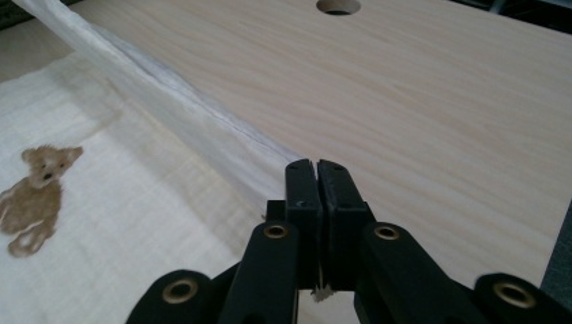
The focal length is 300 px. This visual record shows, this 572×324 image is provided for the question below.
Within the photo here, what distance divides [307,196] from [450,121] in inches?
7.13

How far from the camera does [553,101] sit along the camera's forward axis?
0.738 ft

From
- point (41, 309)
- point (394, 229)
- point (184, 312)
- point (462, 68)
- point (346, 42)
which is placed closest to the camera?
point (184, 312)

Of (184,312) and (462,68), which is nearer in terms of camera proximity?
(184,312)

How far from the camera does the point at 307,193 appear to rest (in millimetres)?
83

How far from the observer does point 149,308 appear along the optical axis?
0.051m

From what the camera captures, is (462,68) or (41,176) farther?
(462,68)

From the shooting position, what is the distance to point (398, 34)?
0.950 ft

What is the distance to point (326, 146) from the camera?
206 millimetres

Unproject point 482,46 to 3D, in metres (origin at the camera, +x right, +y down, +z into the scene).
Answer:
(0.181, -0.106, 0.271)

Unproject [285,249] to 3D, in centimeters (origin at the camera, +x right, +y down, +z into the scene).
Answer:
(0.0, 1.9, 6.4)

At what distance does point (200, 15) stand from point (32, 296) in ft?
0.946

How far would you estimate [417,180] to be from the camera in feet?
0.615

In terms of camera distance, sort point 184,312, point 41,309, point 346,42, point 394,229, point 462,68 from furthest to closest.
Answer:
point 346,42
point 462,68
point 41,309
point 394,229
point 184,312

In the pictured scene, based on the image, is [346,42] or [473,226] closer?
[473,226]

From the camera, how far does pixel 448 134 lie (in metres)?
0.209

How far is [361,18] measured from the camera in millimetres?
310

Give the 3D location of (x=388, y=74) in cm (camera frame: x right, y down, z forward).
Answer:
(8.8, -7.5, 25.2)

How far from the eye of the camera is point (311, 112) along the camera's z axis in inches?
8.94

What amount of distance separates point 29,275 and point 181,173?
96 mm

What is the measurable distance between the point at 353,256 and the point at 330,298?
83 mm

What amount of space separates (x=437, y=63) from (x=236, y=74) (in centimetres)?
17.7

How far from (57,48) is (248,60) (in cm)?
19.7
